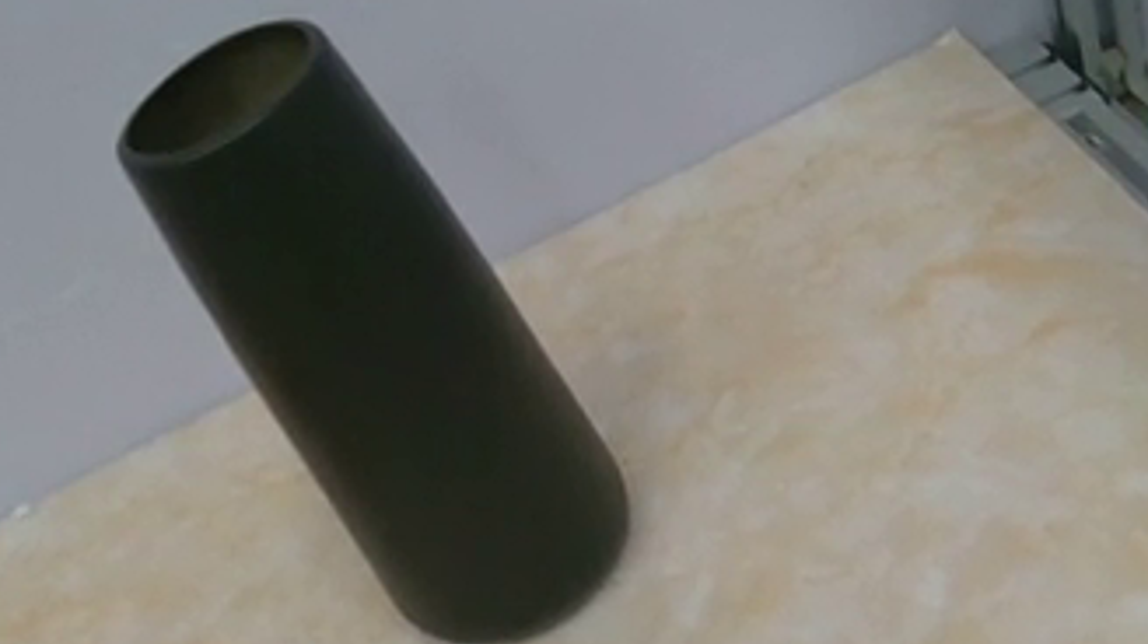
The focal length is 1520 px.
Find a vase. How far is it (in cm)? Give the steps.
Location: (407, 379)
Edge pixels: (200, 57), (559, 617)
Size in pixels = sqrt((559 - 200)**2 + (617 - 57)**2) = 665 px
Physical size ~ 22.1 cm
Distance from the camera = focal length * physical size / size in pixels = 1520 * 22.1 / 665 = 50.5 cm
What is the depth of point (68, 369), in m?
0.703
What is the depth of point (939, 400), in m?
0.550
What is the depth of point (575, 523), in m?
0.534
